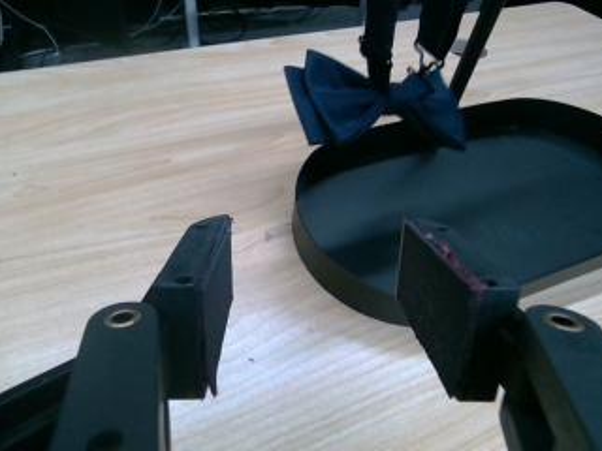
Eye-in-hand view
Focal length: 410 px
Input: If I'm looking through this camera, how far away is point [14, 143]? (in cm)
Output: 31.0 cm
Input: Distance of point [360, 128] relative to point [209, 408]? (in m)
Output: 0.162 m
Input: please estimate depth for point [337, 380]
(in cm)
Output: 21.9 cm
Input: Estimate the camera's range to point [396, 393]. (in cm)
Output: 21.9 cm
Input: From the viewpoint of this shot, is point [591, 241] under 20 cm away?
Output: No
